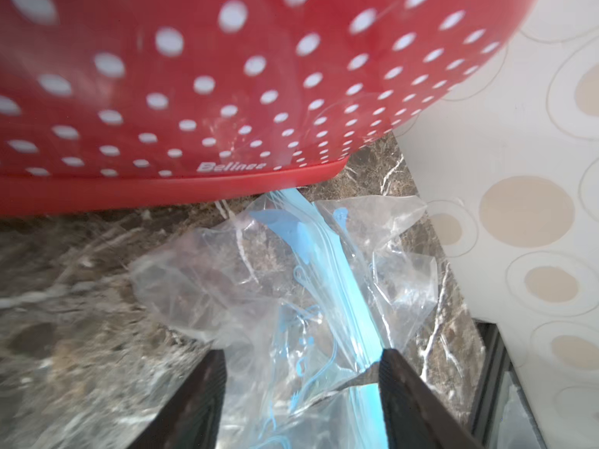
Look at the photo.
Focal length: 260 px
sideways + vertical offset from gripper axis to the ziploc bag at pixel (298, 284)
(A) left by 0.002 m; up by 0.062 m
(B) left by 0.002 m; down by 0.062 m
(B) left by 0.002 m; down by 0.062 m
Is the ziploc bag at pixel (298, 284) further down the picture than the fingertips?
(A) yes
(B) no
(B) no
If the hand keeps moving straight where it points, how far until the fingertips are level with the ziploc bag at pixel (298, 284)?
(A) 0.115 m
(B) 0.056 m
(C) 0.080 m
(A) 0.115 m
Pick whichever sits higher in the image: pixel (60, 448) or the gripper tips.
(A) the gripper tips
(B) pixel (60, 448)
(A) the gripper tips
